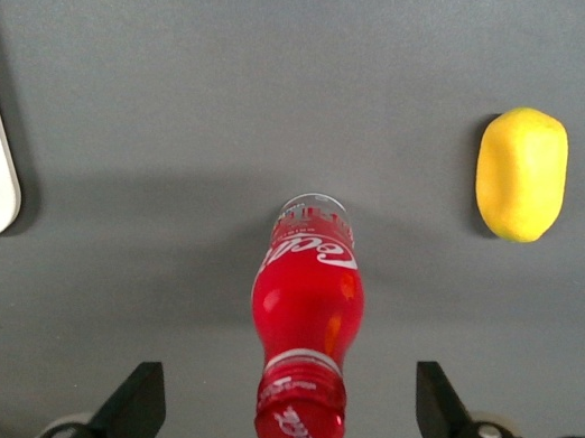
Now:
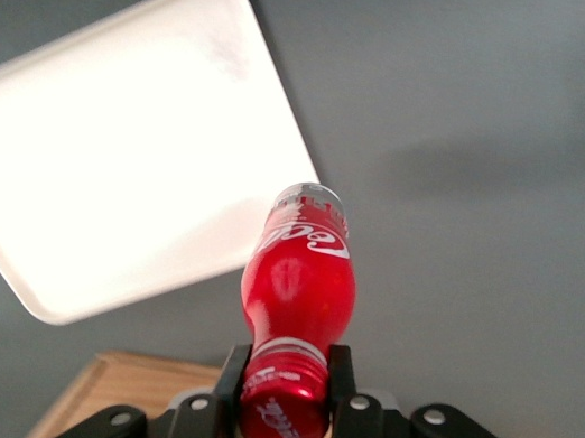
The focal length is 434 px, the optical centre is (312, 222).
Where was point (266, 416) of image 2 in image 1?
moved
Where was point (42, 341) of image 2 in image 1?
out of view
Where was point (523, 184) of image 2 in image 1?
hidden
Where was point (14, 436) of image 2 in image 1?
out of view
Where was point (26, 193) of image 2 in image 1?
out of view
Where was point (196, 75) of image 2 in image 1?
out of view
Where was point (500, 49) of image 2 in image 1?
[305, 31]
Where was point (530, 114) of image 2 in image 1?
[335, 141]
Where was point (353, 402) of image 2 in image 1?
on the gripper
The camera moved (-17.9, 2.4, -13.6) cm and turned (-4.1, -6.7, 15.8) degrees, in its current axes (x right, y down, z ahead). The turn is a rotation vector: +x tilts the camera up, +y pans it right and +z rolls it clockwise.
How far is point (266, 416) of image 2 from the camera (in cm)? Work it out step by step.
Same point in image 1: it moved, so can't triangulate
Depth ~ 11.7 cm
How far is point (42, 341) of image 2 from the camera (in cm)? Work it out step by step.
Same point in image 1: out of view, so can't triangulate
Depth ~ 53.2 cm
